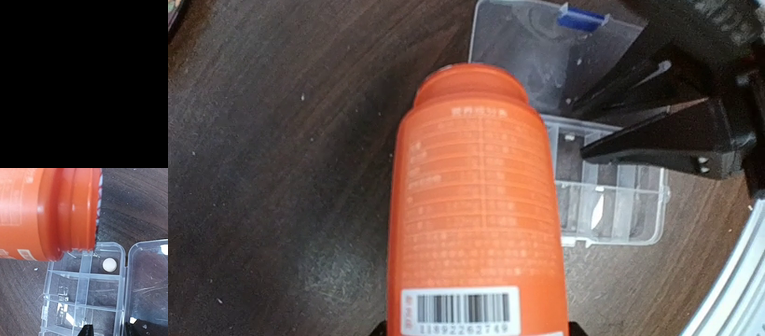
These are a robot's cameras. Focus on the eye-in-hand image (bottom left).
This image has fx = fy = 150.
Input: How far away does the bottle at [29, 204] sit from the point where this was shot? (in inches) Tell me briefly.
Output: The bottle at [29, 204] is at a depth of 1.8 in.
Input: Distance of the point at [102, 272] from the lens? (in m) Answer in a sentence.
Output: Measured from the camera, the point at [102, 272] is 0.124 m away.
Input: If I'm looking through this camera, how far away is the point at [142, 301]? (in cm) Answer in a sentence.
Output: The range from the camera to the point at [142, 301] is 10.5 cm.
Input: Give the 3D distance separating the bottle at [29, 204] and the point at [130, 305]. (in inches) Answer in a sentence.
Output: The vector from the bottle at [29, 204] to the point at [130, 305] has a length of 4.0 in.
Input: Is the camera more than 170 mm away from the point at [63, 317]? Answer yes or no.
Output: no
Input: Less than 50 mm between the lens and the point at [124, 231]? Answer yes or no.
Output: no
